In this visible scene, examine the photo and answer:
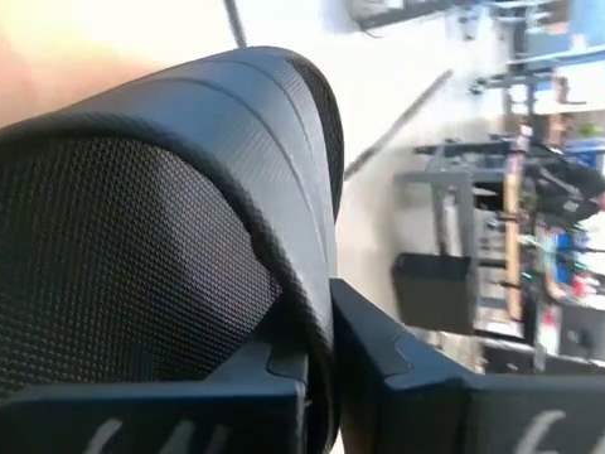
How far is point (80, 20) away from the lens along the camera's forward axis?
25.5 cm

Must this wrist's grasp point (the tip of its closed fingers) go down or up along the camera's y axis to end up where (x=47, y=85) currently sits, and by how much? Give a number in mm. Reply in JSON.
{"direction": "up", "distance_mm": 106}

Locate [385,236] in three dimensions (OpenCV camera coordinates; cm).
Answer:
(63.7, 7.4, 321.6)

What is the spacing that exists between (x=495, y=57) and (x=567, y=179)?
6.175 ft

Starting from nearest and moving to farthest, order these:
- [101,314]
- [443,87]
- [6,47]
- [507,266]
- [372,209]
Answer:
[101,314]
[6,47]
[372,209]
[507,266]
[443,87]

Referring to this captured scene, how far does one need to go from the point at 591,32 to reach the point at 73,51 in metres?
5.26

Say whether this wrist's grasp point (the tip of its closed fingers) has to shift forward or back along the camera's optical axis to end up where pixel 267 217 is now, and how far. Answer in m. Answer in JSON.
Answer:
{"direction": "back", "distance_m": 0.039}

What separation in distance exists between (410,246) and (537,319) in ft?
3.94

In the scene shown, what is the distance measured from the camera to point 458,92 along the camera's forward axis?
4515mm

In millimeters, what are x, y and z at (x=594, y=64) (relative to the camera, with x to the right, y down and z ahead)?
(2915, -1622, 4226)

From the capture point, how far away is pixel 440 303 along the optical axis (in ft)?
10.67

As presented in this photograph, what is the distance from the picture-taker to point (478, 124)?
197.66 inches

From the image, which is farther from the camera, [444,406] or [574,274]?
[574,274]

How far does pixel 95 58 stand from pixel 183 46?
8.6 cm

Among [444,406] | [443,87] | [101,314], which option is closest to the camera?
[444,406]

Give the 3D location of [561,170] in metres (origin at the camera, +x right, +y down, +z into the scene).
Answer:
(2.199, -0.477, 3.578)

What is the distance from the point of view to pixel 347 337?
0.08 m

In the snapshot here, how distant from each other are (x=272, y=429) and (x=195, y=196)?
132 millimetres

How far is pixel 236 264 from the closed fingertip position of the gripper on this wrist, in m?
0.07

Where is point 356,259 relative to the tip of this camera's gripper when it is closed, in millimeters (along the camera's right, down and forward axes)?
(359, 202, 2718)

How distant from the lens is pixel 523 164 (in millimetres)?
3531

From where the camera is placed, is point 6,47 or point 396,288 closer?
point 6,47

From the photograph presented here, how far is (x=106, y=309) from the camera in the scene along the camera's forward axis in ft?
0.44

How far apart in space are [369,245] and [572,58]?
3206 millimetres

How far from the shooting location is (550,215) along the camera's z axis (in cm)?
367.5

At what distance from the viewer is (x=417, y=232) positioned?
12.414ft

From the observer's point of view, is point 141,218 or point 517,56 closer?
point 141,218
